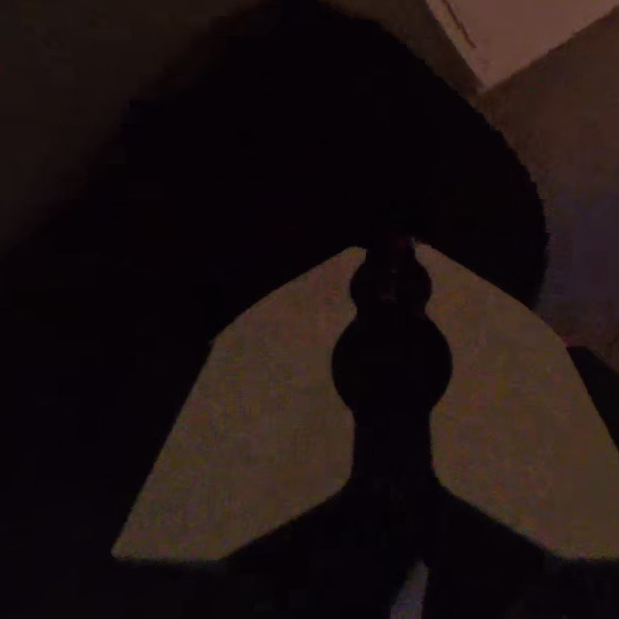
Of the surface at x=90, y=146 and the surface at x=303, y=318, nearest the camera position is the surface at x=303, y=318.
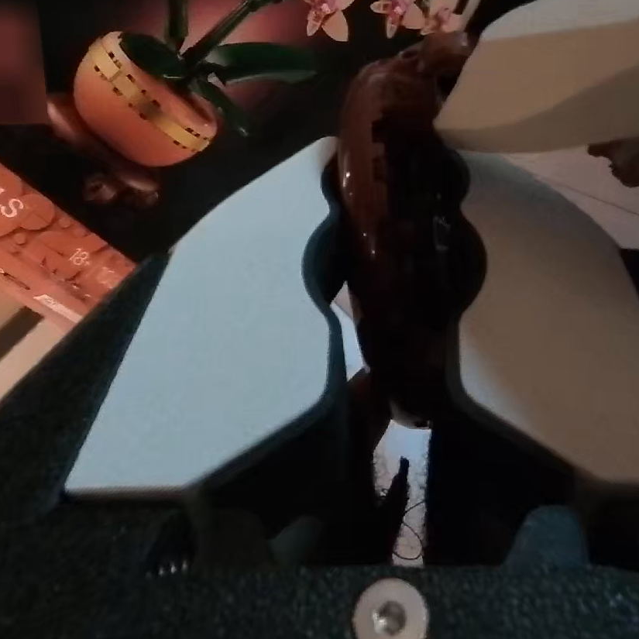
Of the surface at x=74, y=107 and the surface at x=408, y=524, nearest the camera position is the surface at x=408, y=524.
